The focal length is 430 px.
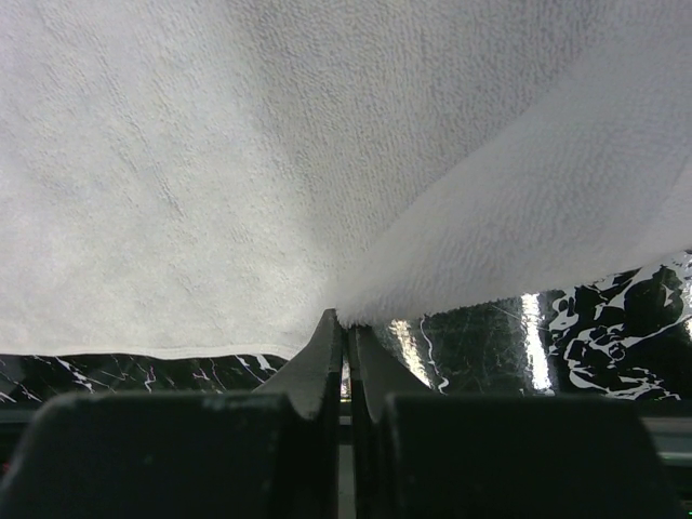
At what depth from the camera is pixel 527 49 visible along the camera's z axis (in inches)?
4.47

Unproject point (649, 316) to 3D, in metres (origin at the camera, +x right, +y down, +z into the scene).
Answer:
(0.113, 0.020, 0.159)

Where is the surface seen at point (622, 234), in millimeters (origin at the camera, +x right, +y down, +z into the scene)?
(87, -10, 134)

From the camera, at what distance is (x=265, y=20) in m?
0.124

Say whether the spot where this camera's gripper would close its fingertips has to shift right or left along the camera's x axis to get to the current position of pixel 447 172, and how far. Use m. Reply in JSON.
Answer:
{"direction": "right", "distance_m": 0.034}

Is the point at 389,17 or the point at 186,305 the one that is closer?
the point at 389,17

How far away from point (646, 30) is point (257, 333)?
0.192m

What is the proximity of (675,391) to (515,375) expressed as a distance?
0.065m

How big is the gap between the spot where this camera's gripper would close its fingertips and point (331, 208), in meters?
0.043

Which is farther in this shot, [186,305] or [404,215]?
[186,305]

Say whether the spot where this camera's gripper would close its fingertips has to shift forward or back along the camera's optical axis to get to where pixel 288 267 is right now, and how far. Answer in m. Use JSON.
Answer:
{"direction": "forward", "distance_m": 0.036}

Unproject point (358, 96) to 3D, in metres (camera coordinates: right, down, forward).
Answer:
(0.003, -0.052, 0.132)

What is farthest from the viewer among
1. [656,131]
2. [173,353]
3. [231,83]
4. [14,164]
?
[173,353]

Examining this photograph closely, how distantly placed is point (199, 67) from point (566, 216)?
0.419 feet

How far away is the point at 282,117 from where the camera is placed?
14.2cm

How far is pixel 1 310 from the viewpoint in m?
0.265

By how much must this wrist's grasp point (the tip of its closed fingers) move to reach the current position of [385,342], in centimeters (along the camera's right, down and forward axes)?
(1.8, 1.8, 5.2)

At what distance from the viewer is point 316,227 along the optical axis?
16.8 centimetres

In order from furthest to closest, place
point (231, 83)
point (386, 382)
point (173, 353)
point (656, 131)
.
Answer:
point (173, 353) → point (231, 83) → point (656, 131) → point (386, 382)

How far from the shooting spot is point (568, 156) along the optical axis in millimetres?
124

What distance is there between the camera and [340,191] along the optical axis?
15.6 centimetres

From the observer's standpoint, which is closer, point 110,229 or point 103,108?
point 103,108

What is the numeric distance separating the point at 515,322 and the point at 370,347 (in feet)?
0.311

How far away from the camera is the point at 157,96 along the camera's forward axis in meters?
0.147

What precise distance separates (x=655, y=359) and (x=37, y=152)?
0.271 m

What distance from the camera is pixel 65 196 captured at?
0.618ft

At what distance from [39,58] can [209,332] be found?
0.461 feet
